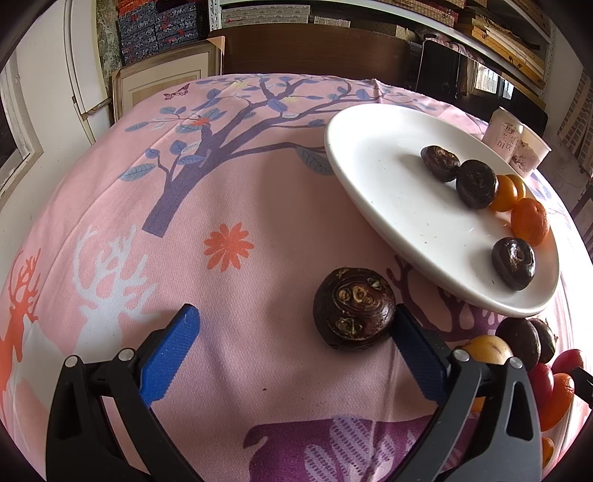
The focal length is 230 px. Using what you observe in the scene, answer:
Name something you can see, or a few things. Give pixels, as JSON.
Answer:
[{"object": "dark brown water chestnut", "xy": [354, 308]}]

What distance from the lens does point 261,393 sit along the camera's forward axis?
89mm

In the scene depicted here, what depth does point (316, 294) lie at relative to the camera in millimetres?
109

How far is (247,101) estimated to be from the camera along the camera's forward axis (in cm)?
27.5

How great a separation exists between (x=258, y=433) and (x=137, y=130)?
1.168 feet

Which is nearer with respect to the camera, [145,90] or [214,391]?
[214,391]

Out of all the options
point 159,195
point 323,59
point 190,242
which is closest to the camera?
point 190,242

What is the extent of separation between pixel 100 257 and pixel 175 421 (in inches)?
4.79

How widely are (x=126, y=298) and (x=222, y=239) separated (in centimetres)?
7.4

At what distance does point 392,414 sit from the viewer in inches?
3.20

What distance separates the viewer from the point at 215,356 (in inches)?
3.85

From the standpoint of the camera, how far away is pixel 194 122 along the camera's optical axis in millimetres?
243

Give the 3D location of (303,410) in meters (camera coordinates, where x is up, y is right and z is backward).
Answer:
(-0.076, 0.005, -0.085)

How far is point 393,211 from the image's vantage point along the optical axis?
5.77 inches

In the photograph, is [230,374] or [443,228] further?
[443,228]

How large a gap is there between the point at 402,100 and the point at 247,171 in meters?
0.35

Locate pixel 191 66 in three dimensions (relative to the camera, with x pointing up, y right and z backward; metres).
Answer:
(0.792, -0.453, -0.709)

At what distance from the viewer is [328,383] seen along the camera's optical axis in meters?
0.09
